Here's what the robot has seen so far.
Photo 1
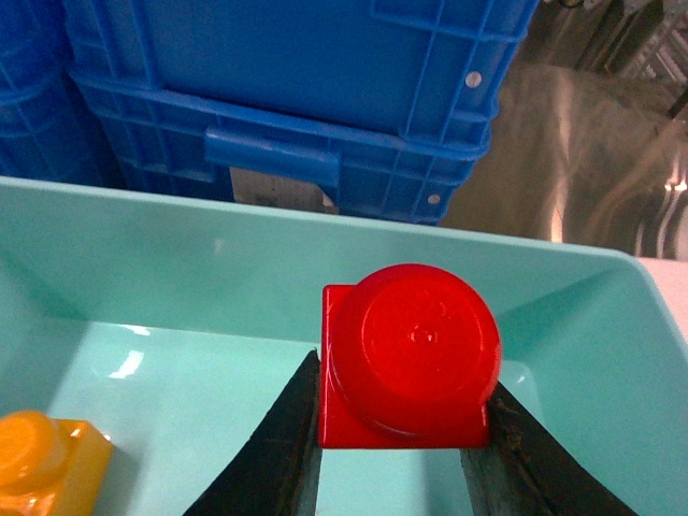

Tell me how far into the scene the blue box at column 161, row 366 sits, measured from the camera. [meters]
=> Approx. 0.237 m
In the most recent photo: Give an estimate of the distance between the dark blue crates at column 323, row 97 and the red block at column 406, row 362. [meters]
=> Approx. 0.272 m
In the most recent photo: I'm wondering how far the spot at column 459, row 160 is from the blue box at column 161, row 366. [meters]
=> Approx. 0.248 m
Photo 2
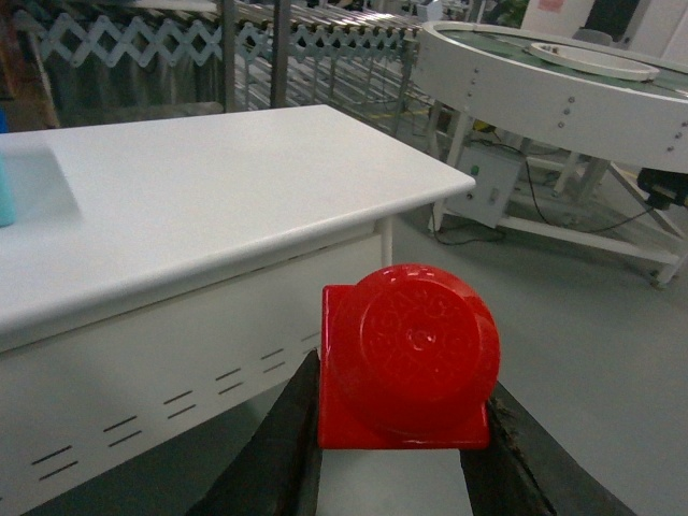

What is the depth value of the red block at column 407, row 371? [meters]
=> Approx. 0.068 m
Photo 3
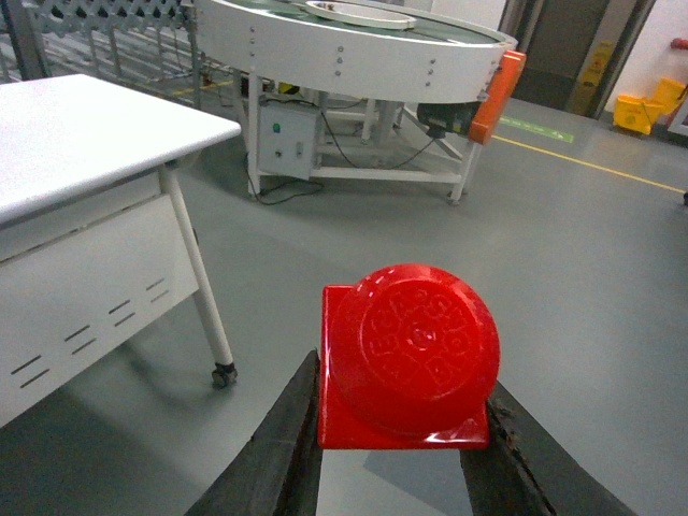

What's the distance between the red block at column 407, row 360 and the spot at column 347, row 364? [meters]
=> Approx. 0.011 m
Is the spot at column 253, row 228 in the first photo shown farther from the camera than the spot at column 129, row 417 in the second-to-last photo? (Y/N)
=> N
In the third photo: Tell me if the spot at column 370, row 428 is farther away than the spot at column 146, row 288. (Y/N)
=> N
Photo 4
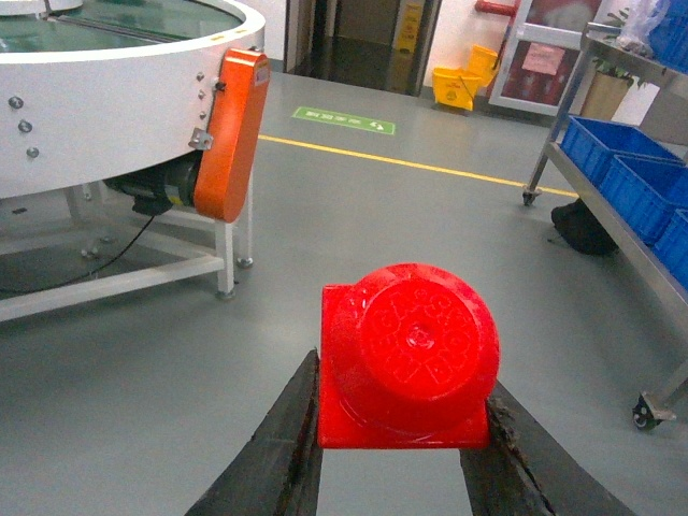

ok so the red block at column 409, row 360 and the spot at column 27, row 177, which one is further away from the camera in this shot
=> The spot at column 27, row 177
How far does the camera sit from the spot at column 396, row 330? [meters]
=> Approx. 0.072 m
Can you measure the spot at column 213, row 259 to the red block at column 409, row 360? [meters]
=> Approx. 1.416 m
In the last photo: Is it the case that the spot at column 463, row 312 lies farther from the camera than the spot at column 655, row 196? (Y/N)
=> N
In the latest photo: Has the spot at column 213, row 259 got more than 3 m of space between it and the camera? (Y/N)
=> N
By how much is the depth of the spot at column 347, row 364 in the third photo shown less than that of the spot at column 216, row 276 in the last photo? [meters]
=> 1.525 m
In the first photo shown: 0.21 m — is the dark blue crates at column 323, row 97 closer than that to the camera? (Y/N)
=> N
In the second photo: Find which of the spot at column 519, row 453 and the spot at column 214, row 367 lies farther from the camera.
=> The spot at column 214, row 367
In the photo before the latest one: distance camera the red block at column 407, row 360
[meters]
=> Approx. 0.070 m
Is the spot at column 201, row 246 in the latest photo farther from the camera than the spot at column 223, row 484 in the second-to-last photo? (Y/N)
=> Y
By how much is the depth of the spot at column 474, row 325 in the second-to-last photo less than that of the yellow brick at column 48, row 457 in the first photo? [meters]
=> 0.079 m
